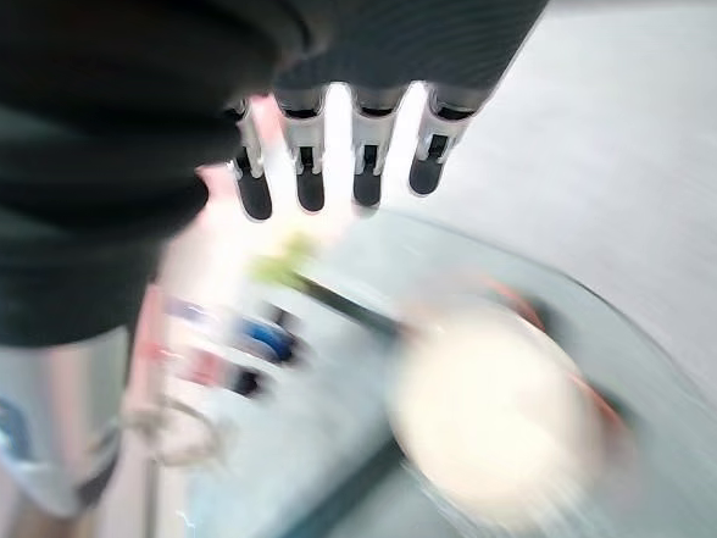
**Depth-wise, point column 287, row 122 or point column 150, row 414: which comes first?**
Point column 287, row 122, by the look of it.

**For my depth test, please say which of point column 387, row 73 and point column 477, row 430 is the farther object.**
That's point column 477, row 430.

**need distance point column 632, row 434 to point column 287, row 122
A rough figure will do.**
It's about 386 mm.

